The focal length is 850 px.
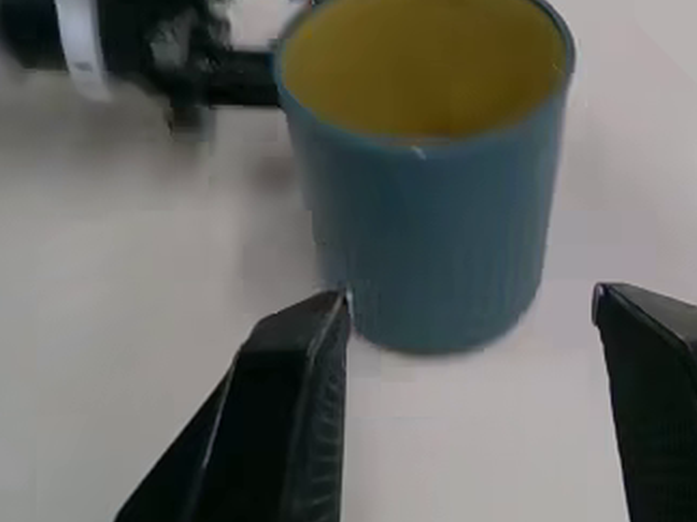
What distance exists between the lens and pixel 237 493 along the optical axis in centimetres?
6.5

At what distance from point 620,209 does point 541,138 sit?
94mm

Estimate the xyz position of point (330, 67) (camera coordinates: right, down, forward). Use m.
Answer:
(-0.005, -0.056, 0.246)

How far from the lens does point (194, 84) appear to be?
279 millimetres

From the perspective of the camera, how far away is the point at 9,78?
295 millimetres

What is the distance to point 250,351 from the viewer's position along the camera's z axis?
79 mm

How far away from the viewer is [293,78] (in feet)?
0.751

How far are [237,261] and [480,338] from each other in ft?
0.310

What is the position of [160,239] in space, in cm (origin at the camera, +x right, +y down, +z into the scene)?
(-6.8, -0.8, 31.9)

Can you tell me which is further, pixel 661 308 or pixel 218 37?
pixel 218 37

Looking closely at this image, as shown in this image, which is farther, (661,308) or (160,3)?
(160,3)

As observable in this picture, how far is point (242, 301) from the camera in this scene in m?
0.294

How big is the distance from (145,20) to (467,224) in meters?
0.124

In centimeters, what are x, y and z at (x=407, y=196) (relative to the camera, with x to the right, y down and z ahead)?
(1.5, -1.6, 21.5)

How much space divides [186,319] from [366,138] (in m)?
0.117

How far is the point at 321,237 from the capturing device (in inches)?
9.89

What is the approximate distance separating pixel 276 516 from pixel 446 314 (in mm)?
191

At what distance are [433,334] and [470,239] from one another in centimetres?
4.2

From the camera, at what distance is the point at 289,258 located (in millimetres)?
303

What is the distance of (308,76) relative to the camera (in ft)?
0.778
